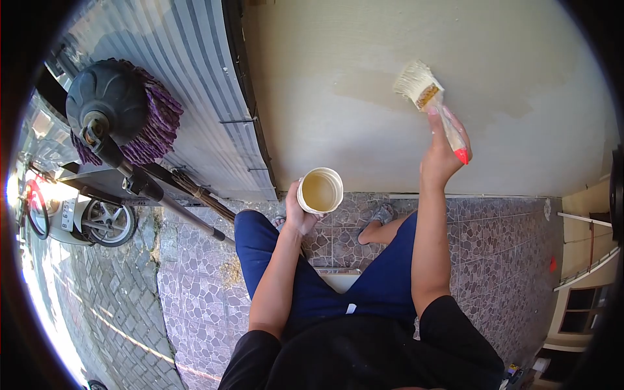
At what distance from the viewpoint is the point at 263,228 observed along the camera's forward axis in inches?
18.90

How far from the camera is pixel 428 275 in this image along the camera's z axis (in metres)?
0.331

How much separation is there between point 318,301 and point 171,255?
3.268 feet

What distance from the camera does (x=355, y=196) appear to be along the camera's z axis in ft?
3.530

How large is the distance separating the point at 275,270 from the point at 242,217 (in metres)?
0.176

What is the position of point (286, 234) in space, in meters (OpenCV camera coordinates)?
(-0.078, 0.090, 0.454)

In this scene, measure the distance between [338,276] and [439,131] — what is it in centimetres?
45.8

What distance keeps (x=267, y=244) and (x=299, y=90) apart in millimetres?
345

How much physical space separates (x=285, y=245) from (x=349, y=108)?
0.329 metres

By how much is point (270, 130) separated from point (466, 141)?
0.423 m

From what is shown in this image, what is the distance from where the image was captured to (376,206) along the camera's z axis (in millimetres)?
1057

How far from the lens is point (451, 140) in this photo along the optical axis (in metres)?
0.263

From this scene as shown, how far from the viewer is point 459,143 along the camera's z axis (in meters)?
0.248

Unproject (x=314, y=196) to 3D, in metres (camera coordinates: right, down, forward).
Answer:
(-0.012, 0.002, 0.472)

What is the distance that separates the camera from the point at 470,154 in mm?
254

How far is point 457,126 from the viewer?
24.6 cm

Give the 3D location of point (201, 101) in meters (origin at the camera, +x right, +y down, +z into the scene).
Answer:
(-0.172, -0.137, 0.230)

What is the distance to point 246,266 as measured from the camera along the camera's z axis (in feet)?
1.515
